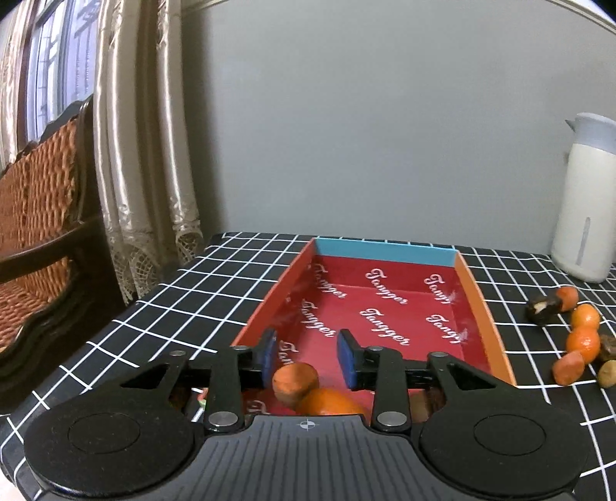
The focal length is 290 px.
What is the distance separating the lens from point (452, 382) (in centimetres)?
7.2

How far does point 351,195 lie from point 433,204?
148 mm

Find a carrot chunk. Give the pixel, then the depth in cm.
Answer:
[295, 380], 16.9 cm

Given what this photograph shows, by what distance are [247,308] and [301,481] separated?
0.269 metres

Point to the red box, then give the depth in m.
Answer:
(481,305), 0.196 m

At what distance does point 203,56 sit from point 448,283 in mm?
623

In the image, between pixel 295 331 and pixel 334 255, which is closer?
pixel 295 331

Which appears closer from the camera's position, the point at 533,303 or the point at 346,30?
the point at 533,303

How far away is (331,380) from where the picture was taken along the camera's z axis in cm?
20.4

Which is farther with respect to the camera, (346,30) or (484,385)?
(346,30)

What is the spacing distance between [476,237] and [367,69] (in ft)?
1.159

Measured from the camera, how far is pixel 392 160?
1.488 ft

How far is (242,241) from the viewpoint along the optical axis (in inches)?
19.42

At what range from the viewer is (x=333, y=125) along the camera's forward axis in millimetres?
460

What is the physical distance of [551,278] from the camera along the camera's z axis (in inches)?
12.22

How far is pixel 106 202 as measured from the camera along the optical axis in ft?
1.520

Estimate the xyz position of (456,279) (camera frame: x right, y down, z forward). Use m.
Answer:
(0.157, 0.016, 0.274)

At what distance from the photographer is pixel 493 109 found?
0.356 metres

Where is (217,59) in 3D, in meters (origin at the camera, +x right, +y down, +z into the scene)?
(-0.185, -0.423, 0.458)
